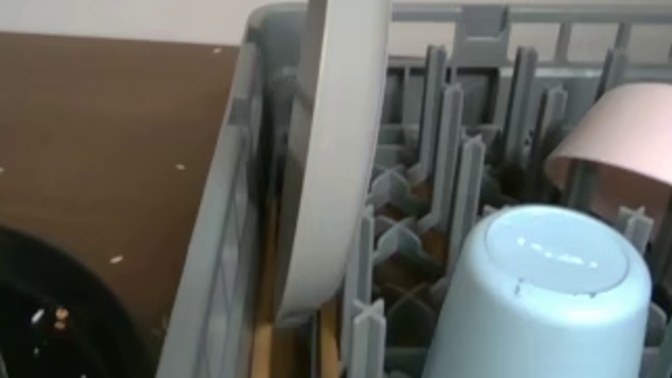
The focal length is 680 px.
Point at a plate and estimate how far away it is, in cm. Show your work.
Location: (339, 97)
Edge pixels: (307, 98), (379, 105)
Span in the image = √((379 - 307)² + (105 - 98)²) = 72 px
True span ≈ 1.9 cm
Depth = focal length · true span / span in the image = 680 · 1.9 / 72 = 17.9 cm
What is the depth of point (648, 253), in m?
0.344
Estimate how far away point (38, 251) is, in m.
0.359
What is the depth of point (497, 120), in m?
0.479
